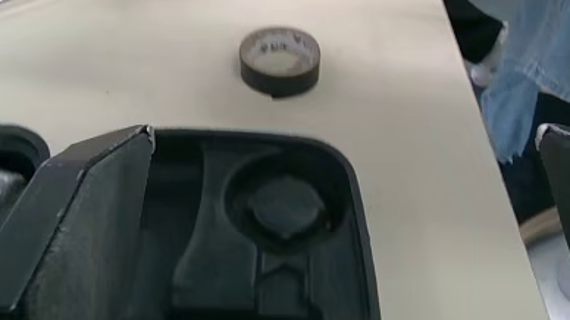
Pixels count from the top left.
1. How much jaw opening does the greyish tape roll at column 279, row 56 require, in inches?
Looks like 1.9 inches.
